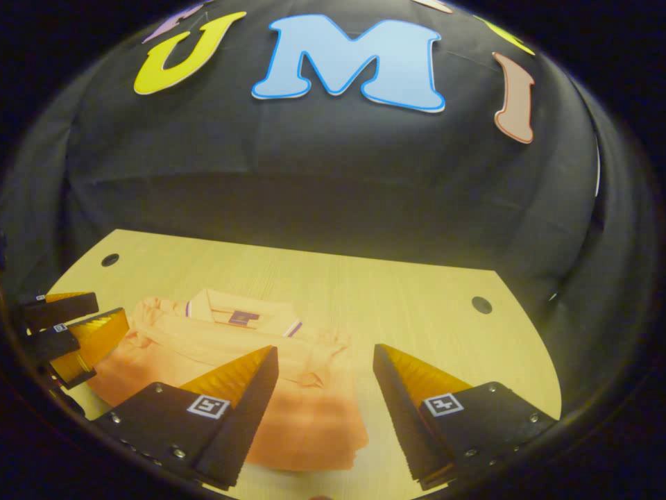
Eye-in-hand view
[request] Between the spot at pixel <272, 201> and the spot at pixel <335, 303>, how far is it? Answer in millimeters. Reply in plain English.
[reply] The spot at pixel <335, 303> and the spot at pixel <272, 201> sit about 247 millimeters from each other.
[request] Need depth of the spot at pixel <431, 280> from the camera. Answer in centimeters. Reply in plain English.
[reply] The camera sees the spot at pixel <431, 280> at a depth of 42.9 centimeters.
